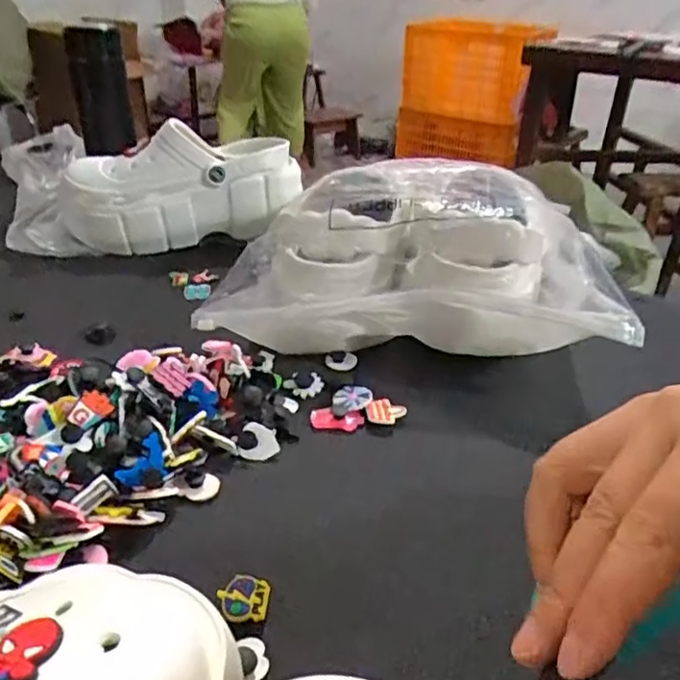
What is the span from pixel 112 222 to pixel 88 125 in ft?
0.70

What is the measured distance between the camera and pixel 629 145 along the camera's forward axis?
7.918 ft

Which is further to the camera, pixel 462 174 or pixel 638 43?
pixel 638 43

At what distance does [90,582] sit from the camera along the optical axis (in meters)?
0.24

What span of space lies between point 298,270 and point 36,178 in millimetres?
513

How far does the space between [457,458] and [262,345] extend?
171 mm

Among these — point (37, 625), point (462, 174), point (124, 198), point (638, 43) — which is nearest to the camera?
point (37, 625)

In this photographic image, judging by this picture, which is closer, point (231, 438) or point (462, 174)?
point (231, 438)

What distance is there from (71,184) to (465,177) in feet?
1.27

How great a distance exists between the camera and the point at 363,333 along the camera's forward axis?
0.46m

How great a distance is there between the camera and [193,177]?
0.62 metres

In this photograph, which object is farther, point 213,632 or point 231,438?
point 231,438

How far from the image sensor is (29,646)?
7.52 inches

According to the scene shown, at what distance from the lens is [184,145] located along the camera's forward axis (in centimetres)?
60.7

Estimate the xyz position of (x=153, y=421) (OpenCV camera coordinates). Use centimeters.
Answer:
(-11.1, 4.8, 36.9)

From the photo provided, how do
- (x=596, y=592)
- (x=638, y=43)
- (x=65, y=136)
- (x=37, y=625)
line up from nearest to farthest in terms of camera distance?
(x=596, y=592) < (x=37, y=625) < (x=65, y=136) < (x=638, y=43)

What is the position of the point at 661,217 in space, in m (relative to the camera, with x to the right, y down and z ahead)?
(1.113, -0.424, 2.150)

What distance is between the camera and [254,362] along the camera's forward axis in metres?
0.47

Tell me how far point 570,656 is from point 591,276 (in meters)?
0.30

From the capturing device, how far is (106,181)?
60.2 centimetres

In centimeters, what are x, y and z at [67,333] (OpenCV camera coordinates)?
(-22.1, -0.5, 50.3)

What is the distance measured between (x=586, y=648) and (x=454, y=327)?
0.29 metres

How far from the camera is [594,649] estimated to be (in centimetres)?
16.8
